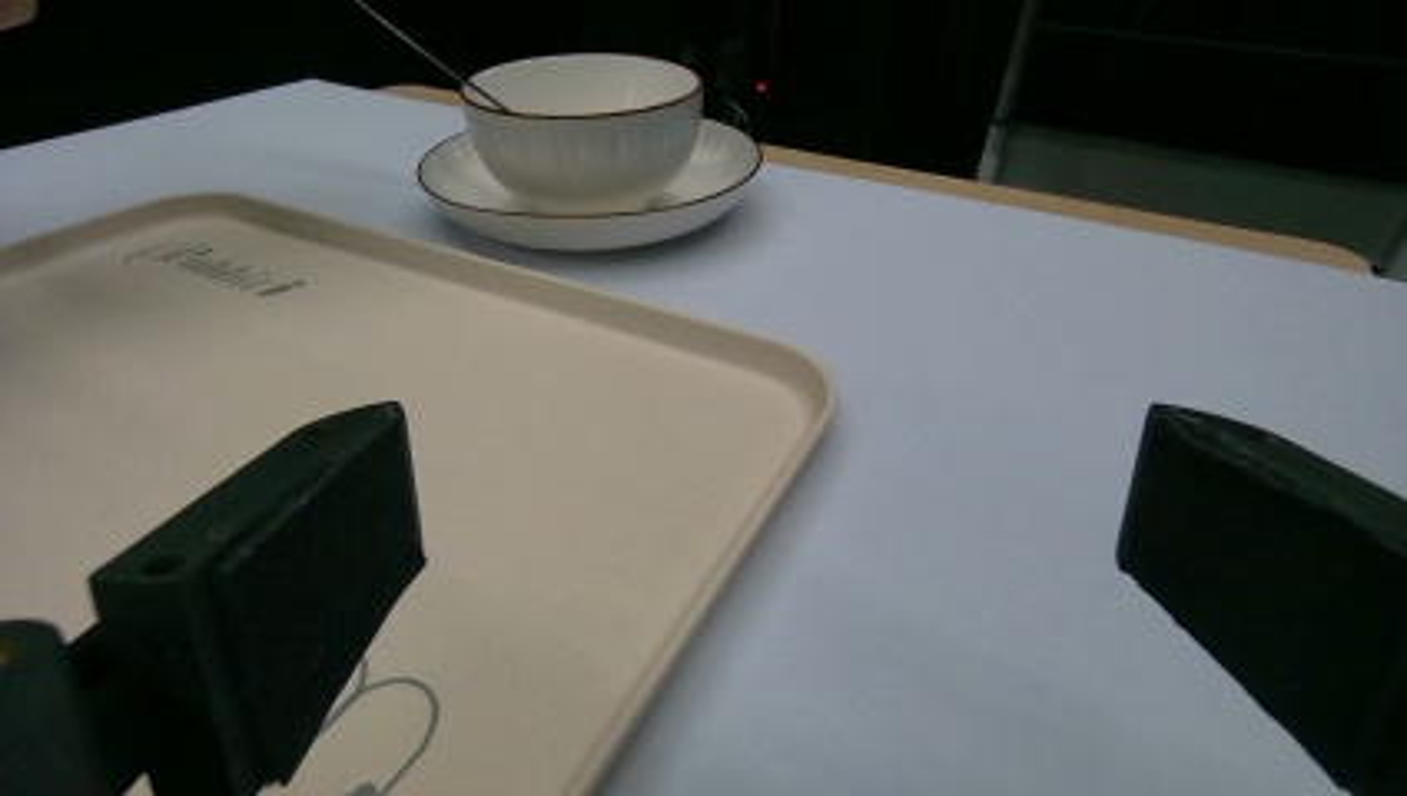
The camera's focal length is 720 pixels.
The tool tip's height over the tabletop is 8.2 cm.
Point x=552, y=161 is 5.0 cm above the tabletop.
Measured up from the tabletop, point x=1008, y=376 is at 0.0 cm.
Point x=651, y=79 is 6.5 cm above the tabletop.
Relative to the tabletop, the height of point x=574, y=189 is 3.7 cm.
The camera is 15.4 cm above the tabletop.
